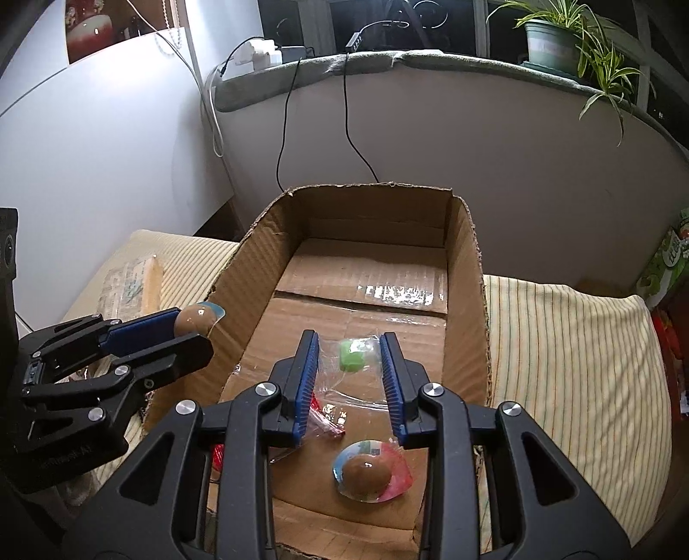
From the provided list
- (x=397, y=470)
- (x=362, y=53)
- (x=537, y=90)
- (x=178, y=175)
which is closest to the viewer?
(x=397, y=470)

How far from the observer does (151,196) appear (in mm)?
441

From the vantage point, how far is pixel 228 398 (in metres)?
0.17

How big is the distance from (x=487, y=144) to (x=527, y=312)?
0.34 metres

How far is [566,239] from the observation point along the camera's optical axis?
0.44 meters

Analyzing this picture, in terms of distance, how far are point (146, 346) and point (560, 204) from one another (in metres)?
0.64

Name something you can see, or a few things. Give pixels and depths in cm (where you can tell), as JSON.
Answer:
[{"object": "cardboard box", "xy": [467, 276], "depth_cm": 16.8}, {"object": "green sweet", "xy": [351, 356]}]

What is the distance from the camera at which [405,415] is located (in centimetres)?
7.1

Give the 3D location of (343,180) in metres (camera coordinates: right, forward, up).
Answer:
(-0.007, 0.537, 0.194)

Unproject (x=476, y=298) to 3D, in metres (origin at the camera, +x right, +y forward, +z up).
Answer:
(0.077, 0.145, -0.016)

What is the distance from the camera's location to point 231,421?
0.201 feet

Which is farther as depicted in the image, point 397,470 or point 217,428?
point 397,470

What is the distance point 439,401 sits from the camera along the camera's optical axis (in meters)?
0.07

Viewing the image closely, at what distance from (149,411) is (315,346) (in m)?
0.12

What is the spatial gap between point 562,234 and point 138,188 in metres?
0.91

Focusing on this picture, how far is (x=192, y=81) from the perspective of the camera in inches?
16.88

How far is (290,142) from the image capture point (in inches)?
19.82

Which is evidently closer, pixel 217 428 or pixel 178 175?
pixel 217 428
